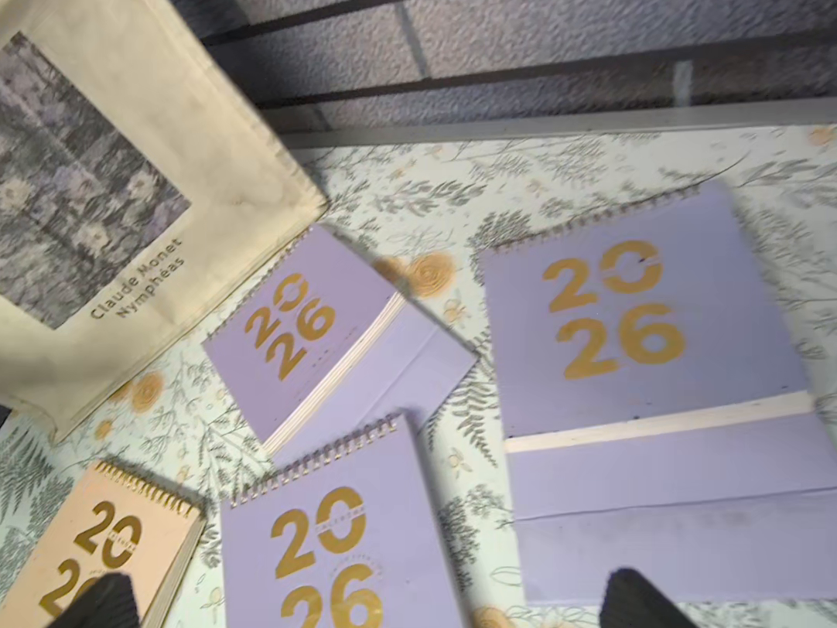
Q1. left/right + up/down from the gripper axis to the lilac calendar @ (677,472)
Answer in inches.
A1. Move the gripper 6.3 inches right and 4.0 inches down.

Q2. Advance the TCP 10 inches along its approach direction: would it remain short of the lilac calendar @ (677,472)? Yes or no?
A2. no

